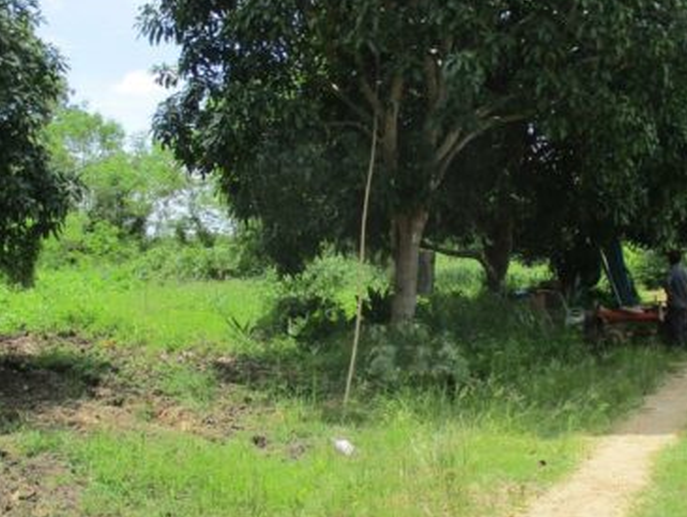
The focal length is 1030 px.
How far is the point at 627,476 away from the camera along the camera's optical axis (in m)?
7.88

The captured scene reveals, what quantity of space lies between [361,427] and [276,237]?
5.56 meters

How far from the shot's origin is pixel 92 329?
16.6 meters

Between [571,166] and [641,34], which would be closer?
[641,34]

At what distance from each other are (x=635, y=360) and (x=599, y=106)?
11.6 feet

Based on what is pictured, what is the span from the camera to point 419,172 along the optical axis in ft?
43.3

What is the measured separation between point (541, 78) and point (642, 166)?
4.97 meters

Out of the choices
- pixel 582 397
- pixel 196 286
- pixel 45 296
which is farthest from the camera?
pixel 196 286

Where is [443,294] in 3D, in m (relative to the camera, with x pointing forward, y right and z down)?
(20.51, 2.01, 0.72)

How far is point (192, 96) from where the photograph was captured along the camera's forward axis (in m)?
13.6

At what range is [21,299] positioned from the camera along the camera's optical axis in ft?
64.2

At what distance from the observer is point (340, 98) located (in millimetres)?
14046

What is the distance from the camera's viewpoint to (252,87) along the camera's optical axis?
12.6m

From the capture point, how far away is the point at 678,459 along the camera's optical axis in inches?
325

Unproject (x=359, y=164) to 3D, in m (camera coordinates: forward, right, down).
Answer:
(13.13, 0.20, -1.19)

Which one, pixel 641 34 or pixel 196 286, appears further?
pixel 196 286

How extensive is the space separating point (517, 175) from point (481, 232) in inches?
64.3

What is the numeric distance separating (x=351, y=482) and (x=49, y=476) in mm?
2292

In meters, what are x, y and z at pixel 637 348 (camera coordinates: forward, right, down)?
(14.81, 4.26, 1.31)

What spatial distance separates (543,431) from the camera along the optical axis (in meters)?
9.40

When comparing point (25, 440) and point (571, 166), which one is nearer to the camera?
point (25, 440)

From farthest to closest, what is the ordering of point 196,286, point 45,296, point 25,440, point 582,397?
point 196,286
point 45,296
point 582,397
point 25,440

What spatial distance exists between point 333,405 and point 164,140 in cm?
494
